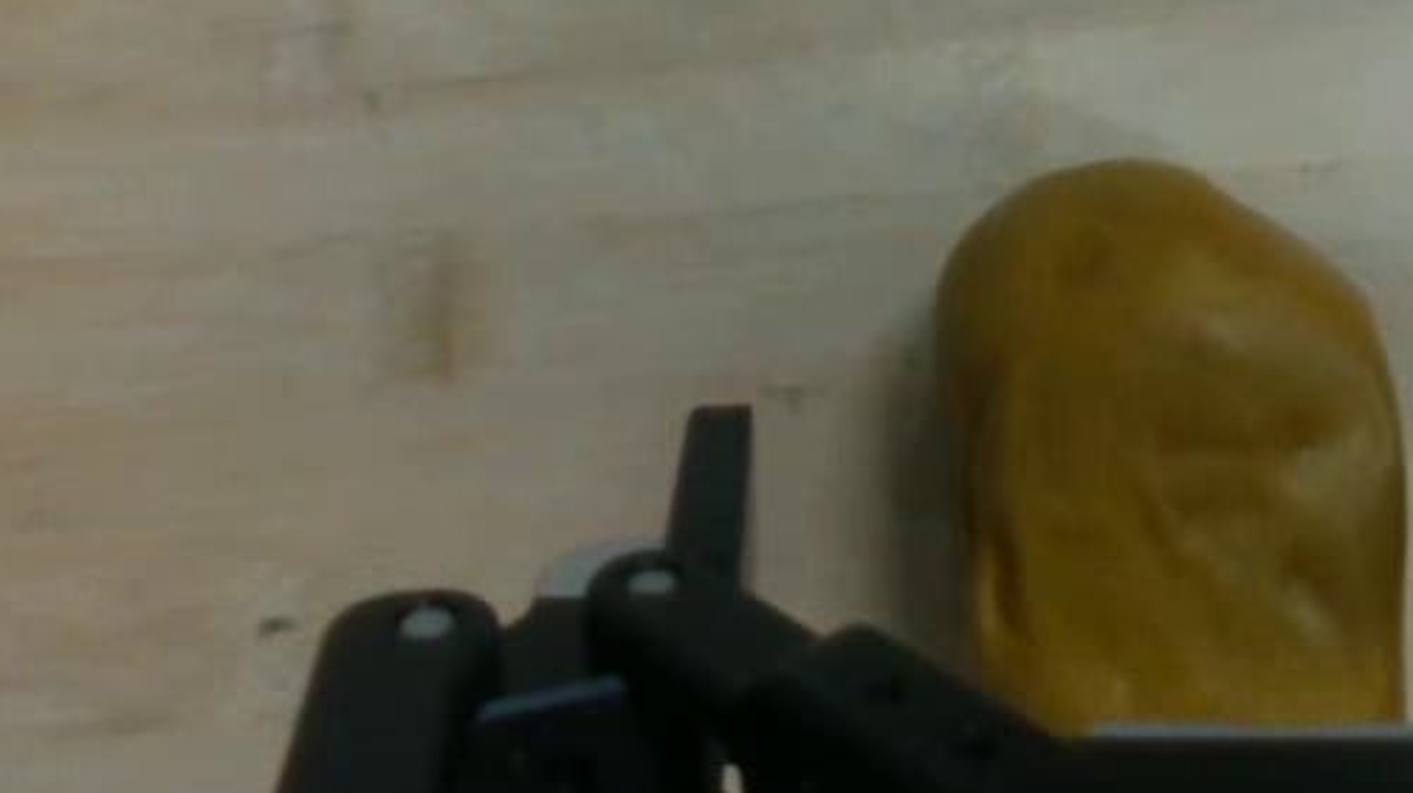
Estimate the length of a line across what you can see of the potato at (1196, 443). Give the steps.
True size ≈ 5.3 cm
Opposite edges: (962, 455), (1398, 433)
Size in the image = sqrt((1398 - 962)^2 + (455 - 433)^2) = 437 px
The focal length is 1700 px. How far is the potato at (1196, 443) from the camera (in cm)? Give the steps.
Distance from the camera = focal length * true size / size in the image = 1700 * 5.3 / 437 = 20.6 cm
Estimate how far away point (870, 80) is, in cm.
26.7
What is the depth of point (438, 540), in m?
0.257
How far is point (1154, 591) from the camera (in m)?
0.199
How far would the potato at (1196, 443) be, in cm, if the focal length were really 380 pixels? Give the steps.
Distance from the camera = focal length * true size / size in the image = 380 * 5.3 / 437 = 4.6 cm
